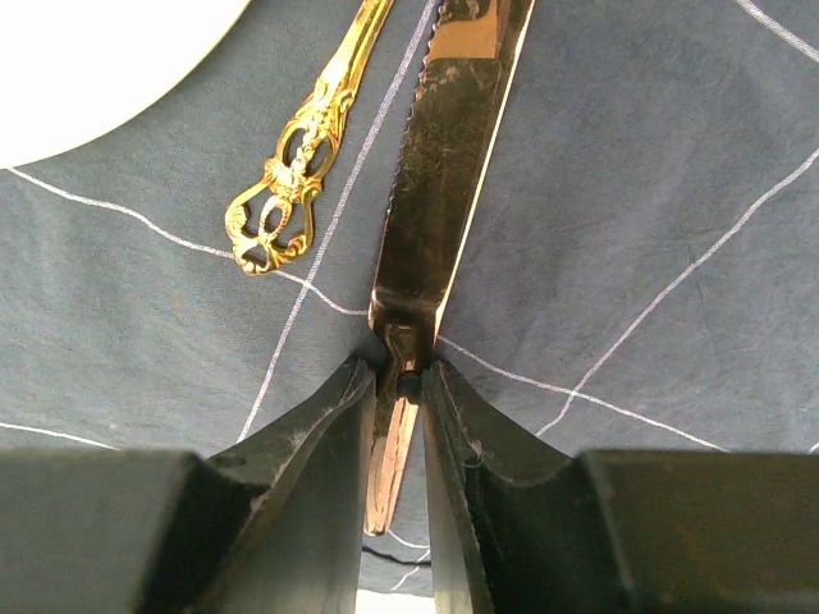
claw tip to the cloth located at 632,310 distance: 2.6 inches
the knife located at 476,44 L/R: right
